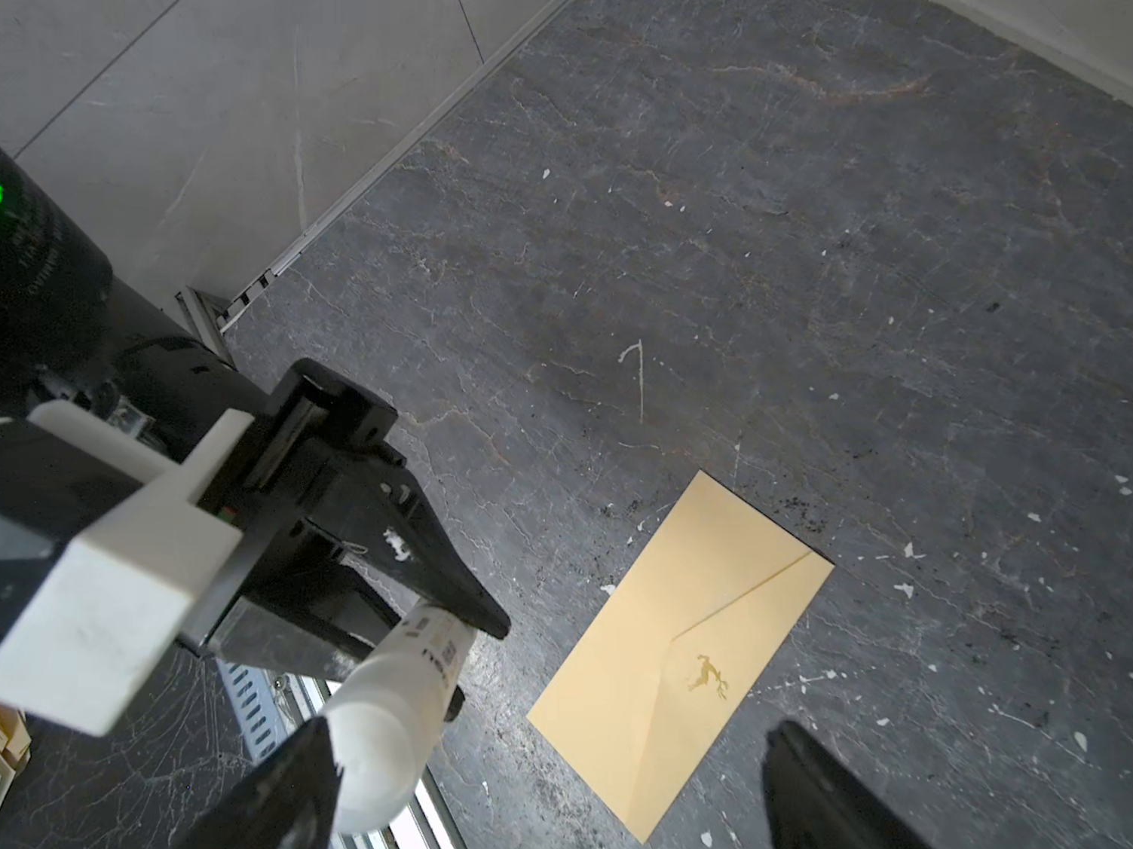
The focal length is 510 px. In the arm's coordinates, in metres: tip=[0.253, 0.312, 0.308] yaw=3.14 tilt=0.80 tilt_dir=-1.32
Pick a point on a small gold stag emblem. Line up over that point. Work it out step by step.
Small gold stag emblem: at (708, 672)
Spot straight below the gripper: (648, 651)
Gap right in the picture ~ 0.041 m
Gap up in the picture ~ -0.013 m
Picture right, in the arm's axes = (cos(yaw), sin(yaw)) = (cos(3.14), sin(3.14)) = (-1.000, 0.002)
Picture up, in the arm's axes = (-sin(yaw), cos(yaw)) = (-0.002, -1.000)
Move = gap right * picture right + gap up * picture up = 0.041 * (-1.000, 0.002) + (-0.013) * (-0.002, -1.000) = (-0.041, 0.013) m
New position = tip + move = (0.253, 0.312) + (-0.041, 0.013) = (0.212, 0.325) m
Distance to move = sqrt((-0.041)**2 + 0.013**2) = 0.043 m
Lined up before moving (within 0.02 m)? 0.043 >= 0.02, so no
